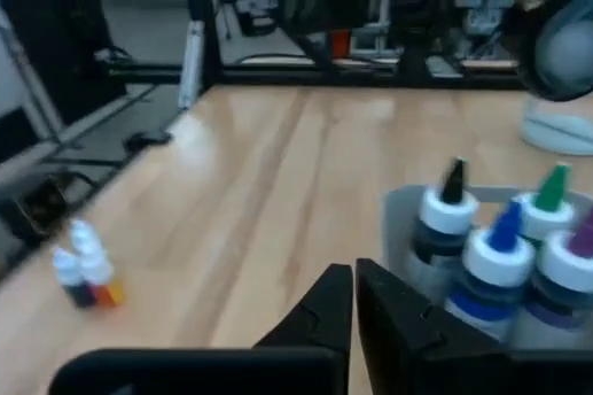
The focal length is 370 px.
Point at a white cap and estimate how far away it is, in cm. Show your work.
Location: (500, 269)
Edges: (466, 249), (530, 269)
Apparent span = sqrt((530 - 466)^2 + (269 - 249)^2) = 67 px
Actual span ≈ 3.0 cm
Depth = focal length * actual span / apparent span = 370 * 3.0 / 67 = 16.6 cm
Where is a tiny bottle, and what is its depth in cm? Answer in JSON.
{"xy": [67, 265], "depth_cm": 25.4}
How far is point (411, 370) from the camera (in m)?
0.06
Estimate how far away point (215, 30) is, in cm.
63.4
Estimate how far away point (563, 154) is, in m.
0.44
